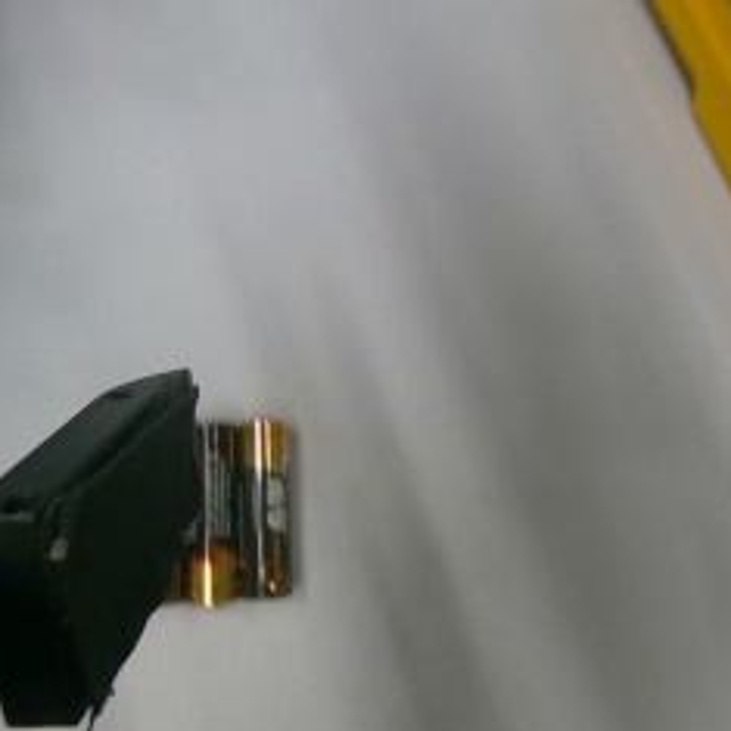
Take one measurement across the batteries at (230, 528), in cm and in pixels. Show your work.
Actual size ≈ 4.8 cm
Endpoints: (230, 424), (230, 601)
Apparent size = 601 - 424 = 177 px
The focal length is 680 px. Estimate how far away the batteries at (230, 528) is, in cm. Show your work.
Depth = focal length * actual size / apparent size = 680 * 4.8 / 177 = 18.4 cm
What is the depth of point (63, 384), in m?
0.198
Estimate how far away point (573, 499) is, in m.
0.211
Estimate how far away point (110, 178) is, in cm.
21.4
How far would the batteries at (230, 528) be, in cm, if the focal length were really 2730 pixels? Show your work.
Depth = focal length * actual size / apparent size = 2730 * 4.8 / 177 = 74.0 cm
